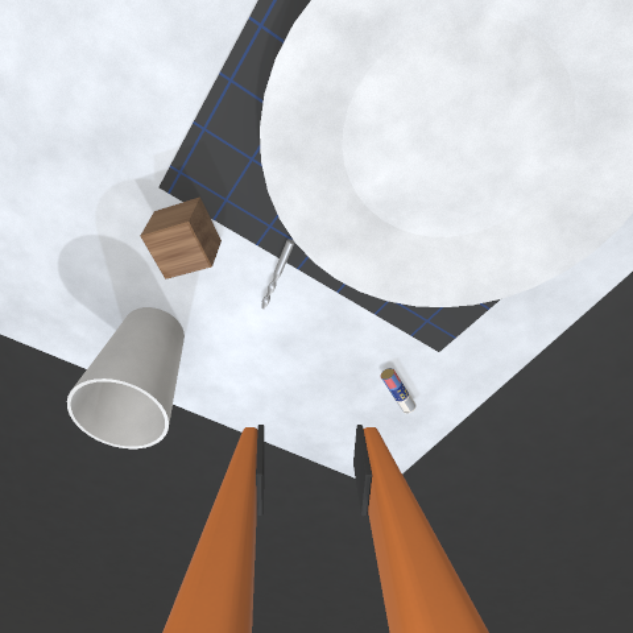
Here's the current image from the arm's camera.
L/R offset to the plate seen at x=467, y=137 from the tips? Give it in meters. A rough figure will do. Tell me briefly.
Roughly 0.12 metres right for the plate seen at x=467, y=137.
What is the vertical displacement of the plate seen at x=467, y=137 from the gripper axis in the tool frame? Give it in meters. A rough figure will do. Tell me briefly.
Looks like 0.03 metres up.
depth of the drill bit seen at x=278, y=271
Give it in meters. A rough figure will do. Tell me briefly.
Roughly 0.46 metres.
Would the cube seen at x=182, y=239 remain out ahead of the end effector after it moves 0.5 metres forward?
No.
Gripper aimed at the drill bit seen at x=278, y=271, within 0.05 metres?
No.
Where's the cup seen at x=140, y=367 relative to the claw, left or right? Answer in a sentence.
It's left for the cup seen at x=140, y=367.
